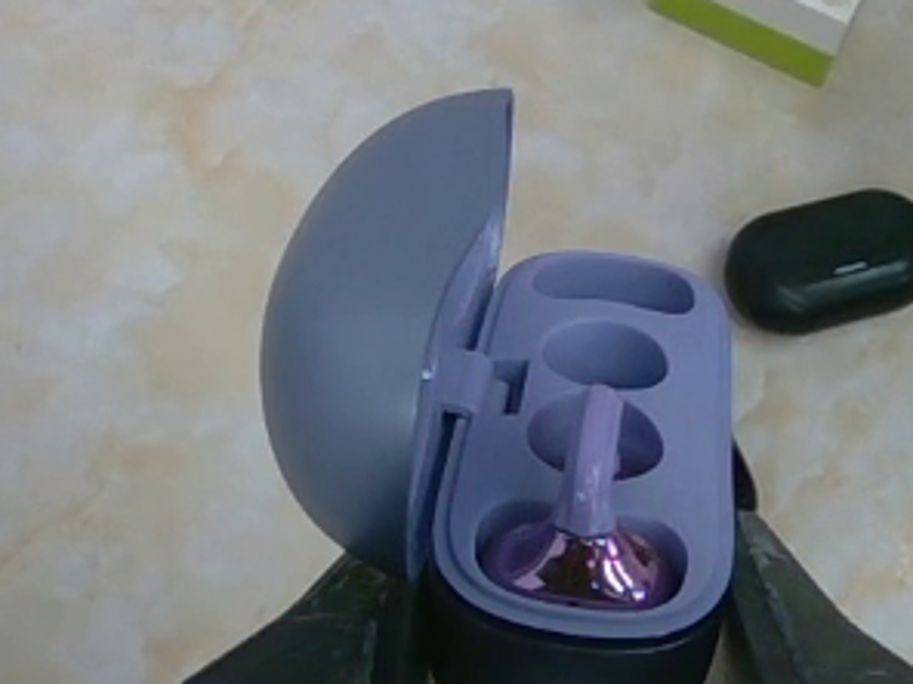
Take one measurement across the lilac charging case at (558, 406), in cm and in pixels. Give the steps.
True size ≈ 4.5 cm
Endpoints: (355, 553), (713, 296)
Size in pixels = √((713 − 355)² + (553 − 296)²) = 441 px
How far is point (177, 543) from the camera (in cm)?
38.2
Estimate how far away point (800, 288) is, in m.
0.395
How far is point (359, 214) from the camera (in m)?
0.130
